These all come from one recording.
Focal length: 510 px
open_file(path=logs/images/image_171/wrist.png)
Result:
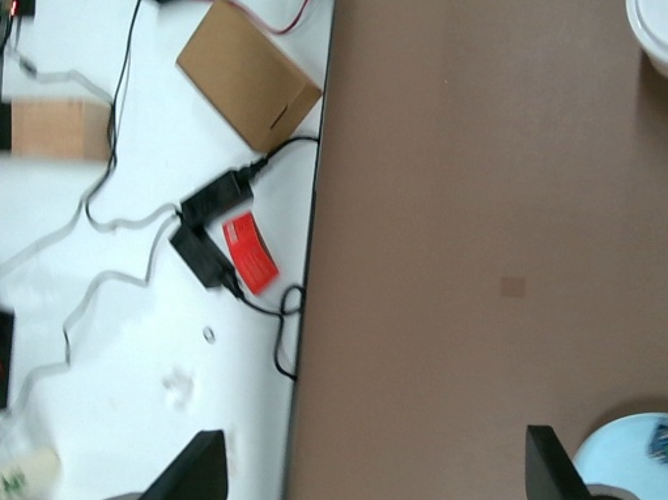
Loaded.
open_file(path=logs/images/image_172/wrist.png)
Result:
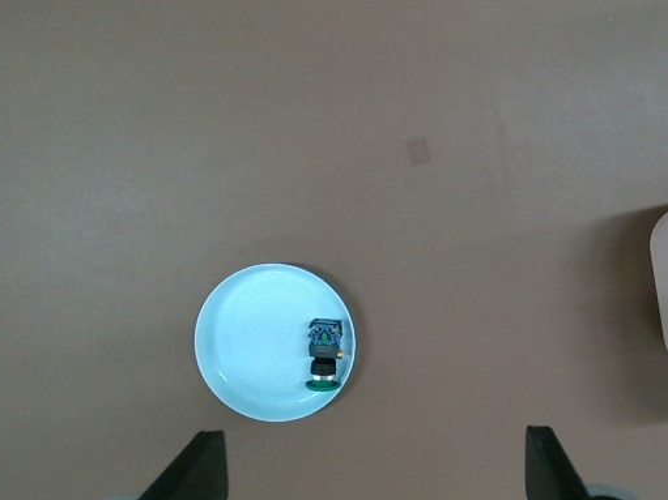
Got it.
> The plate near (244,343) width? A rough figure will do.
~19 centimeters
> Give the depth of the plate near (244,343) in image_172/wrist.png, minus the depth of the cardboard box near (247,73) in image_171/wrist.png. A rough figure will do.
-9 centimeters
